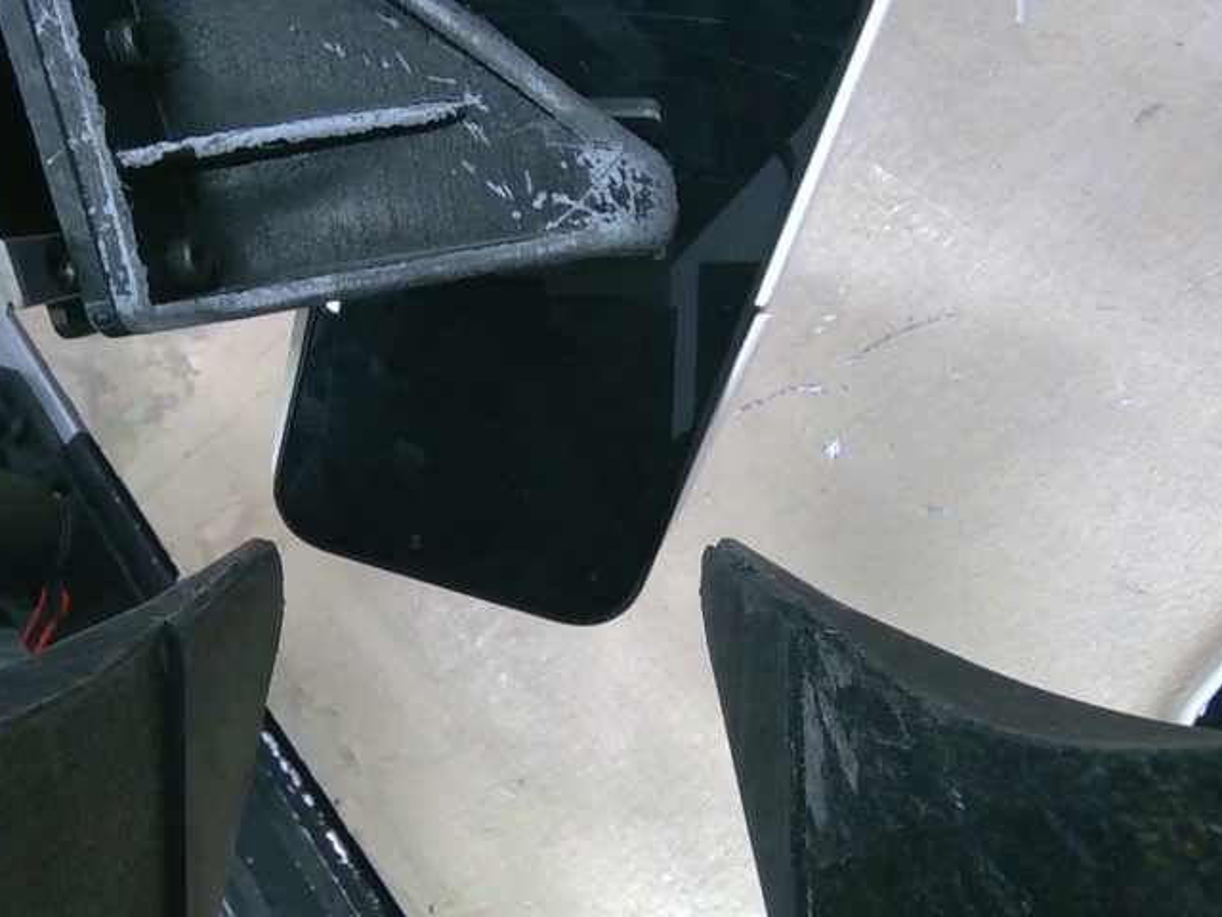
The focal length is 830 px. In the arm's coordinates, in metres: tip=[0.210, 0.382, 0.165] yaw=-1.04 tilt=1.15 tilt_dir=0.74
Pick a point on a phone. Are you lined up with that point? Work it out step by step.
Phone: at (499, 425)
Where the gripper would land if lowered vertically: (496, 557)
Offset right in the picture ≈ 0.005 m
Offset up in the picture ≈ 0.022 m
Picture right, in the arm's axes = (cos(yaw), sin(yaw)) = (cos(-1.04), sin(-1.04)) = (0.506, -0.862)
Picture up, in the arm's axes = (-sin(yaw), cos(yaw)) = (0.862, 0.506)
Move = offset right * picture right + offset up * picture up = 0.005 * (0.506, -0.862) + 0.022 * (0.862, 0.506) = (0.021, 0.007) m
New position = tip + move = (0.210, 0.382) + (0.021, 0.007) = (0.231, 0.389) m
Length of the move = sqrt(0.021^2 + 0.007^2) = 0.022 m
Lined up (within 0.02 m)? 0.022 >= 0.02, so no
